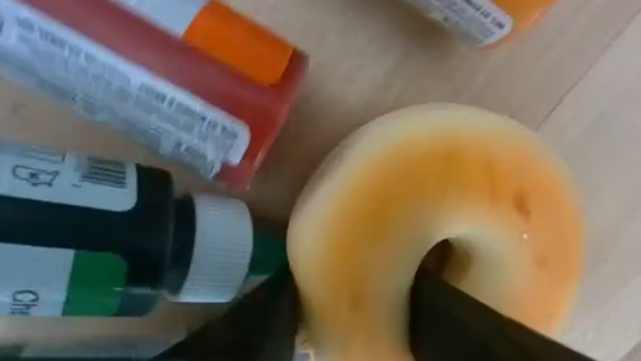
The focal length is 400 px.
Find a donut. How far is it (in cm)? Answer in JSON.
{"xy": [445, 208], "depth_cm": 8.5}
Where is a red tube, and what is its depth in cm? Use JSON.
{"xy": [126, 55], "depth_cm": 7.2}
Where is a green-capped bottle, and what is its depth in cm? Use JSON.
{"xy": [38, 234], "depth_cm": 7.8}
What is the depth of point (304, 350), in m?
0.097
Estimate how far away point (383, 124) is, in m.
0.088
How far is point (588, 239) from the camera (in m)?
0.142
